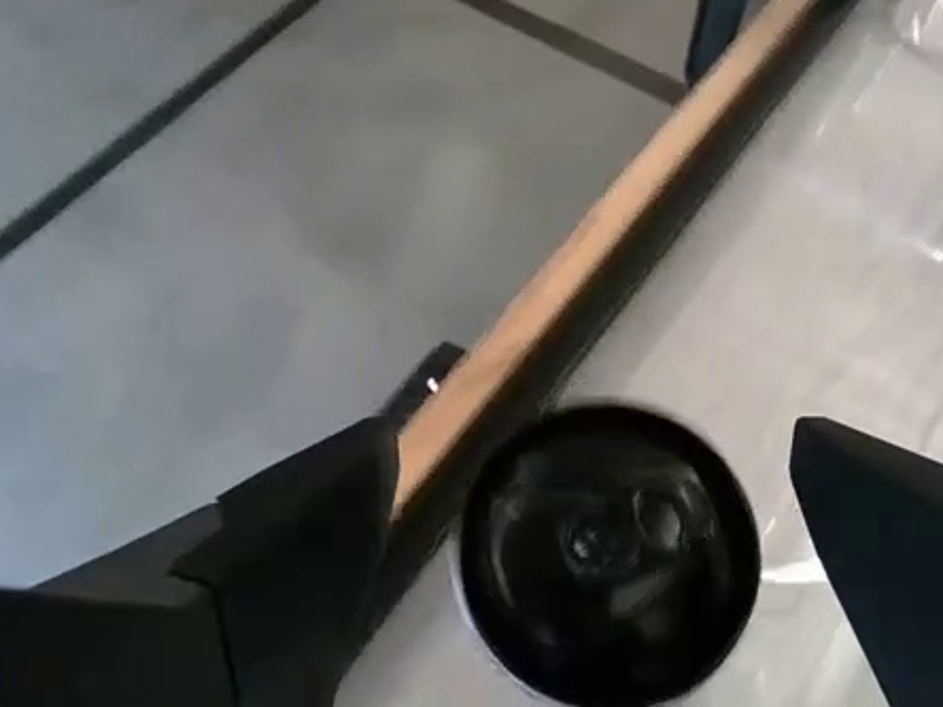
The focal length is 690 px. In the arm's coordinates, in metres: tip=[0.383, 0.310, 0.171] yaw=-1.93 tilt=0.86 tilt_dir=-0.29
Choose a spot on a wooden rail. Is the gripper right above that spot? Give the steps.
Wooden rail: at (580, 283)
Going straight down, the gripper lands at: (605, 472)
Error right in the image: about -0.005 m
Error up in the image: about 0.130 m
Image right, in the arm's axes = (cos(yaw), sin(yaw)) = (cos(-1.93), sin(-1.93)) = (-0.352, -0.936)
Image up, in the arm's axes = (-sin(yaw), cos(yaw)) = (0.936, -0.352)
Move = error right * image right + error up * image up = -0.005 * (-0.352, -0.936) + 0.130 * (0.936, -0.352) = (0.123, -0.041) m
Goal = tip + move = (0.383, 0.310) + (0.123, -0.041) = (0.506, 0.269) m
Distance to move = sqrt(0.123^2 + (-0.041)^2) = 0.130 m
Lined up (within 0.02 m)? 0.130 >= 0.02, so no
